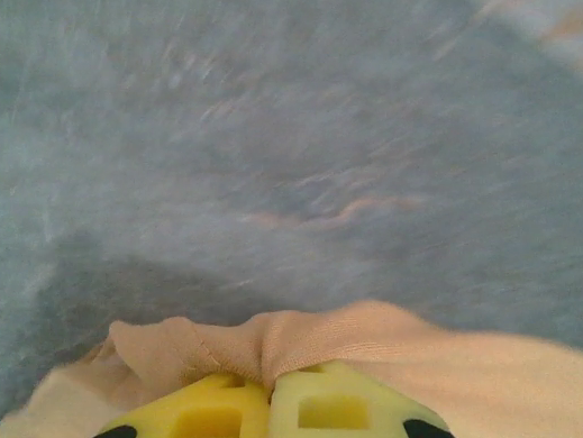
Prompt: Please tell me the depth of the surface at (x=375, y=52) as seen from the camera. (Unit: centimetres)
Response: Approx. 40.6 cm.

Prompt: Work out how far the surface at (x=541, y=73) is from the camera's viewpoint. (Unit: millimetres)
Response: Approx. 508 mm.

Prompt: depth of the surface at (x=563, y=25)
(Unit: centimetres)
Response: Approx. 49.4 cm.

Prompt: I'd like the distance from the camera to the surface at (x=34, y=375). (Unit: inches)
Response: Approx. 10.7 in.

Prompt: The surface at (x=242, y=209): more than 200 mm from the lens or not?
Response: Yes.

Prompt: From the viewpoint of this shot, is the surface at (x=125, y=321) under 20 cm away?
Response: No.

